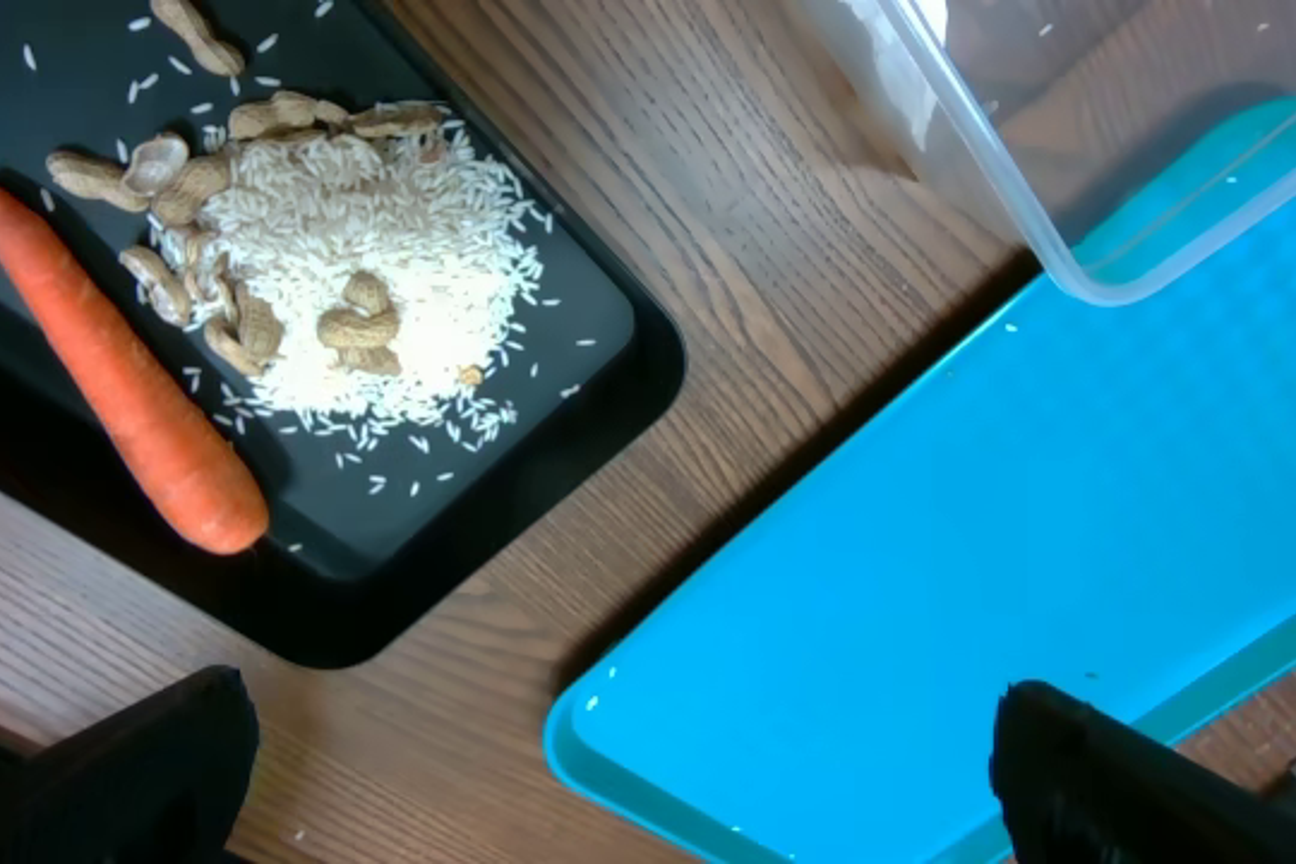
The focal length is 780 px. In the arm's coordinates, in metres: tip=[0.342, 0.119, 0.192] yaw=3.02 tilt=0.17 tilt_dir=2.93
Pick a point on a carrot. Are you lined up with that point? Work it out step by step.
Carrot: pixel (116, 363)
Spot straight below the gripper: (534, 276)
Offset right in the picture ~ -0.133 m
Offset up in the picture ~ -0.018 m
Picture right, in the arm's axes = (cos(yaw), sin(yaw)) = (cos(3.02), sin(3.02)) = (-0.993, 0.121)
Picture up, in the arm's axes = (-sin(yaw), cos(yaw)) = (-0.121, -0.993)
Move = offset right * picture right + offset up * picture up = -0.133 * (-0.993, 0.121) + (-0.018) * (-0.121, -0.993) = (0.134, 0.002) m
New position = tip + move = (0.342, 0.119) + (0.134, 0.002) = (0.476, 0.121) m
Distance to move = sqrt(0.134**2 + 0.002**2) = 0.134 m
Lined up (within 0.02 m)? 0.134 >= 0.02, so no
